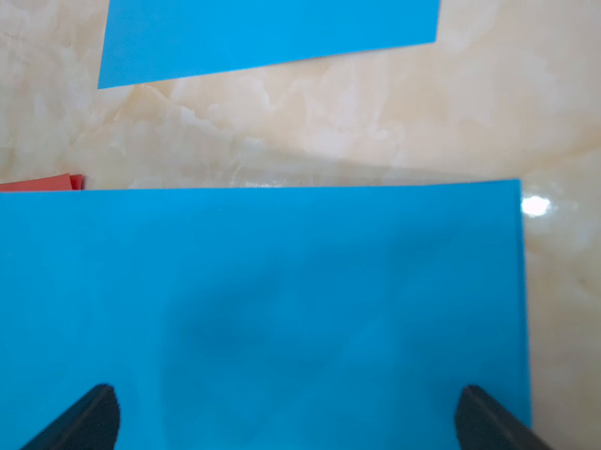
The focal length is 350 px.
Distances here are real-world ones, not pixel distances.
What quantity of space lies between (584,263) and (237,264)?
9.8 centimetres

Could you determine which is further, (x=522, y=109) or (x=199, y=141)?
(x=199, y=141)

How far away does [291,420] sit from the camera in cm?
11.3

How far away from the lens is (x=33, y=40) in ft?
0.82

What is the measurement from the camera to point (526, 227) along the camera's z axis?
0.10 meters

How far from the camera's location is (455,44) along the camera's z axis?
111mm

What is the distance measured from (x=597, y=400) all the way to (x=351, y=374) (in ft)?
0.20

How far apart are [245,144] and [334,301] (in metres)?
0.07

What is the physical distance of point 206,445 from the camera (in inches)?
4.74

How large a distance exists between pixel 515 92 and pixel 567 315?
58 mm

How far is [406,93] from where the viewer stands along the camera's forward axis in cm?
11.7

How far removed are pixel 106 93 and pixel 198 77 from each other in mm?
75

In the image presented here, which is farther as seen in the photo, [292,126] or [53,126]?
[53,126]

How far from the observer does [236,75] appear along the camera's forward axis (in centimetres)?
15.2

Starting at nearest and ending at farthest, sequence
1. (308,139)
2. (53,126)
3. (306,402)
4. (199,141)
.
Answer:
(306,402), (308,139), (199,141), (53,126)

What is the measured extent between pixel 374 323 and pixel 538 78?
7.9cm

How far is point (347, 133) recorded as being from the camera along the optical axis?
126 millimetres

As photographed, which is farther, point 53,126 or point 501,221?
point 53,126

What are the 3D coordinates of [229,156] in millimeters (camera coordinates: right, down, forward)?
(-31, -28, 151)

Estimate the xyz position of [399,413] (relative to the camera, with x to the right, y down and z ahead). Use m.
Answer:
(0.028, 0.050, 0.102)

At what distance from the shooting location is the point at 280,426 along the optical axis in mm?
114

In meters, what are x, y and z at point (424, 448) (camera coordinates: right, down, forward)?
(0.034, 0.057, 0.100)

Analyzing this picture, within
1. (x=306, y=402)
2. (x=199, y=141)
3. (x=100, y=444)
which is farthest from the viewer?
(x=199, y=141)
